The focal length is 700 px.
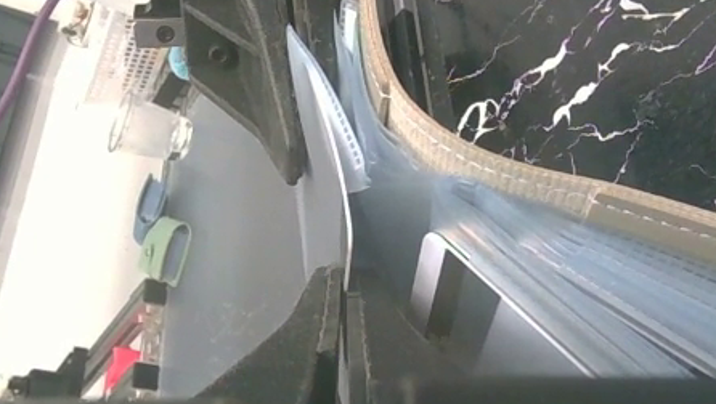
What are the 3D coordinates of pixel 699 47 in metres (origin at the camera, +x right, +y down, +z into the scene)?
(0.143, -0.065, 0.290)

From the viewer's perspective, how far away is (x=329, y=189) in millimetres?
155

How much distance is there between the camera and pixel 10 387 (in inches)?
39.58

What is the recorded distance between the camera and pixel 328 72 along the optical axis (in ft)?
0.558

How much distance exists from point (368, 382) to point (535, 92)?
1.033 feet

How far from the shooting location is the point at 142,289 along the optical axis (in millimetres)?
876

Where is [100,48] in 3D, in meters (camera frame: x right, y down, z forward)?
(-0.389, -0.231, 1.043)

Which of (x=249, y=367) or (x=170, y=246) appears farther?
(x=170, y=246)

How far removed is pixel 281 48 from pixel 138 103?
81.8 centimetres

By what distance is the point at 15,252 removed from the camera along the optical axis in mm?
2255

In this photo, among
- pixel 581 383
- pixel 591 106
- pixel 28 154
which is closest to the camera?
pixel 581 383

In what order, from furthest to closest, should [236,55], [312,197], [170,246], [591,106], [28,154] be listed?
[28,154] > [170,246] > [591,106] > [236,55] > [312,197]

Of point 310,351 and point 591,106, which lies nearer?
point 310,351

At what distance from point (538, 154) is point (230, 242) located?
430mm

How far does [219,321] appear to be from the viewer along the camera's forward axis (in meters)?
0.685

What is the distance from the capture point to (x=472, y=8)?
44.6 cm

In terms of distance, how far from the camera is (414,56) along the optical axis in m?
0.489

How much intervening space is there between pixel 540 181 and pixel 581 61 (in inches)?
9.58

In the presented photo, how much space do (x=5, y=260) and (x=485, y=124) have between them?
2.237 metres

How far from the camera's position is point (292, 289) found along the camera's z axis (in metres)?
0.561

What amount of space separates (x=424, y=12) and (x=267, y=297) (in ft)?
0.895

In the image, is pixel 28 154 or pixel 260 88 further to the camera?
pixel 28 154

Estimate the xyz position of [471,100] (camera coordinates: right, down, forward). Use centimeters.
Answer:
(6.9, -6.2, 42.2)
